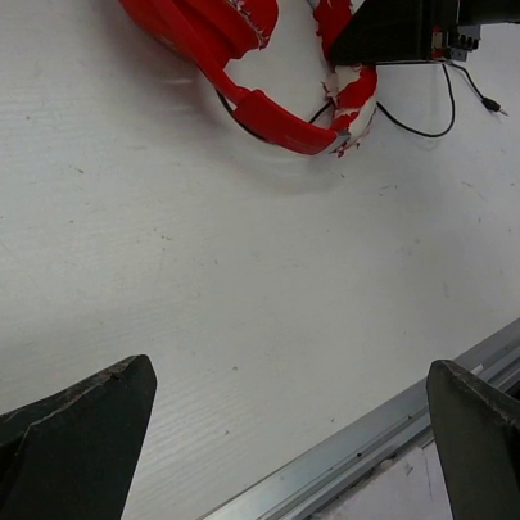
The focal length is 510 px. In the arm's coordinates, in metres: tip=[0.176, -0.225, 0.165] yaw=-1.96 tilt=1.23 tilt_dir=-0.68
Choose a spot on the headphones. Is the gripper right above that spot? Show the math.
Headphones: pixel (211, 32)
Going straight down, the gripper lands at: (120, 396)
Offset right in the image ≈ 0.011 m
Offset up in the image ≈ 0.189 m
Image right, in the arm's axes = (cos(yaw), sin(yaw)) = (cos(-1.96), sin(-1.96)) = (-0.379, -0.925)
Image up, in the arm's axes = (-sin(yaw), cos(yaw)) = (0.925, -0.379)
Move = offset right * image right + offset up * image up = 0.011 * (-0.379, -0.925) + 0.189 * (0.925, -0.379) = (0.171, -0.082) m
Target = tip + move = (0.176, -0.225) + (0.171, -0.082) = (0.347, -0.307) m
Length of the move = sqrt(0.171^2 + (-0.082)^2) = 0.190 m
Lined up (within 0.02 m)? 0.190 >= 0.02, so no
